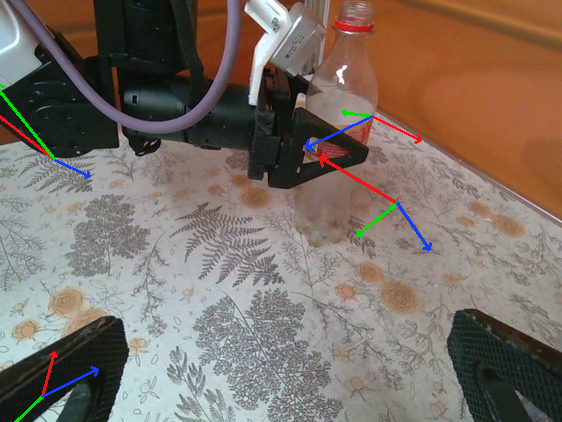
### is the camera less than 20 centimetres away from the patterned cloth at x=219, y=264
no

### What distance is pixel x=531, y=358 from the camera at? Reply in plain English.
It's roughly 6.5 centimetres from the lens.

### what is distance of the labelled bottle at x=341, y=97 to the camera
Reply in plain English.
I'd say 28.1 centimetres.

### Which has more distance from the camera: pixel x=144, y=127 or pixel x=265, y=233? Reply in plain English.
Looks like pixel x=265, y=233.

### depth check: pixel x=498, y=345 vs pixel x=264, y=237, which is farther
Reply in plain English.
Pixel x=264, y=237 is further away.

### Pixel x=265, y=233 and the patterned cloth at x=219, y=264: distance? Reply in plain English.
I get 6.8 centimetres.

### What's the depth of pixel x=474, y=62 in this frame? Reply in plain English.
51.0 centimetres, roughly.

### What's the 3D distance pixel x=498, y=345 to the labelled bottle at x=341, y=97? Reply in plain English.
Around 24.1 centimetres, point to point.

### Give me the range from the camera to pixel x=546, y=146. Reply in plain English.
That's 46.7 centimetres.

